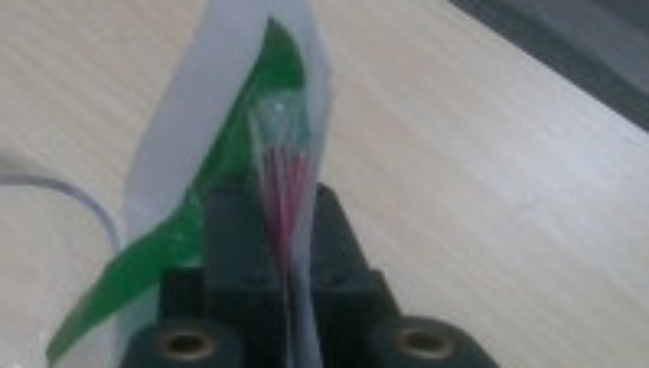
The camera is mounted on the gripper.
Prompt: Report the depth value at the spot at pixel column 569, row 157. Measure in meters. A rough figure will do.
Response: Somewhere near 0.43 metres.

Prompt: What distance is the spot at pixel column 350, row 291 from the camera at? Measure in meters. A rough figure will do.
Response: It's 0.08 metres away.

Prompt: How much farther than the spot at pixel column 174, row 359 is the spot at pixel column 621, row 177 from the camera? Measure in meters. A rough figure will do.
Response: Close to 0.36 metres.

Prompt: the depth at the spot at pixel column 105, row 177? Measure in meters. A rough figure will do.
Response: 0.33 metres.

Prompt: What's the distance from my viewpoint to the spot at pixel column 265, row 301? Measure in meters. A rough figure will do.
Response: It's about 0.08 metres away.

